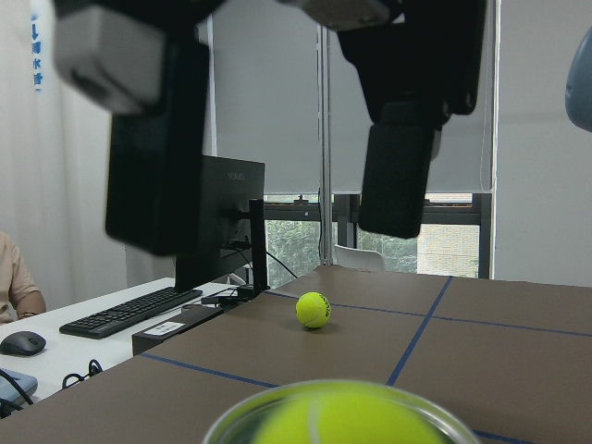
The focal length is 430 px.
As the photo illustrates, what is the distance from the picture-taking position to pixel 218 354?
0.70m

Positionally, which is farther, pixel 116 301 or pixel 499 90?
pixel 499 90

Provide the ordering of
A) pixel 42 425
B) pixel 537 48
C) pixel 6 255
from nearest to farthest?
pixel 42 425
pixel 6 255
pixel 537 48

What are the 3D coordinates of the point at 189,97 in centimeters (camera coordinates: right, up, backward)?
(-1.9, 2.3, -7.8)

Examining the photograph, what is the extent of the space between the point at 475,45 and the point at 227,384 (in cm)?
56.3

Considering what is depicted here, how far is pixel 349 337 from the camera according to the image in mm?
773

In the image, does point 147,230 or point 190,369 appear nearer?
point 147,230

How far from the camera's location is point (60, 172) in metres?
2.28

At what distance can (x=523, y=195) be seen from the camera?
2.14 meters

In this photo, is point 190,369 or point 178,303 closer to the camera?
point 190,369

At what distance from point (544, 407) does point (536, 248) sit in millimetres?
1838

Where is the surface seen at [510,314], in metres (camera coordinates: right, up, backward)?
(0.441, -0.186, -0.884)

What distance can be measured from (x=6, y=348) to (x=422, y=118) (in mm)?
1119

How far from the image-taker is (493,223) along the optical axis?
2.24 m

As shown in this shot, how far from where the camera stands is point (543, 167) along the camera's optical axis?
6.875 feet

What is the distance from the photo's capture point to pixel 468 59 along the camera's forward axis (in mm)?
136

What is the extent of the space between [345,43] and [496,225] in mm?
2299

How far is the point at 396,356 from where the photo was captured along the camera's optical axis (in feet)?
2.24

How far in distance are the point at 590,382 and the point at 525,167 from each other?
5.814ft

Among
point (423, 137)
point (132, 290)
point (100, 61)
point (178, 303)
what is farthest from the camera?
point (132, 290)

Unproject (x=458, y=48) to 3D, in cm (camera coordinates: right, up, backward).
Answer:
(5.0, 5.5, -13.3)

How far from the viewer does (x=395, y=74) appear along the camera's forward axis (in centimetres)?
13.9

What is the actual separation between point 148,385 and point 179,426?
125 mm
